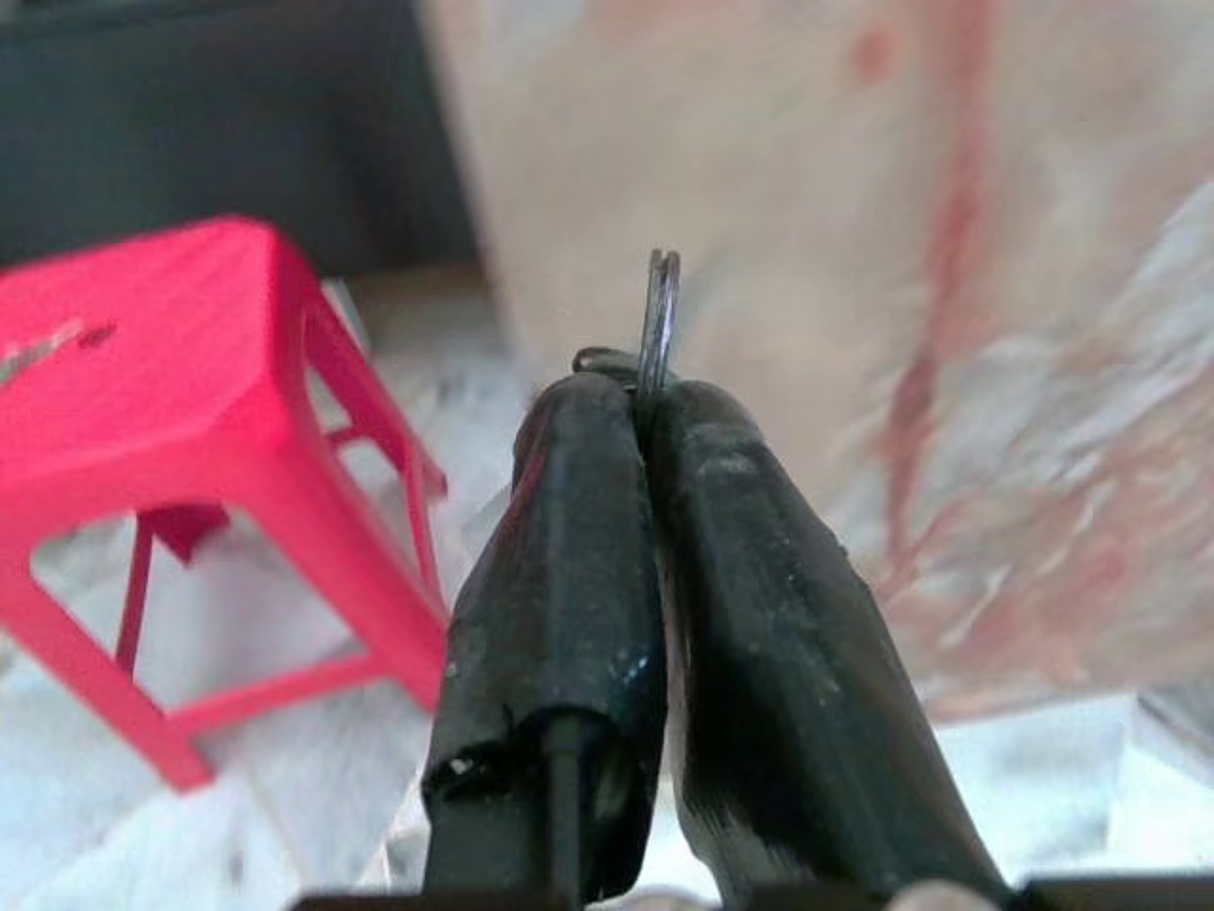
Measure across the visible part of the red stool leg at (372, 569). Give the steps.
Physical size: about 7.2 cm
Edge pixels: (331, 601), (399, 550)
Apparent size = sqrt((399 - 331)^2 + (601 - 550)^2) = 85 px
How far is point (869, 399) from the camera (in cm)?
26.2
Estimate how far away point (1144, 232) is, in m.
0.229
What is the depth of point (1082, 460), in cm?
29.9
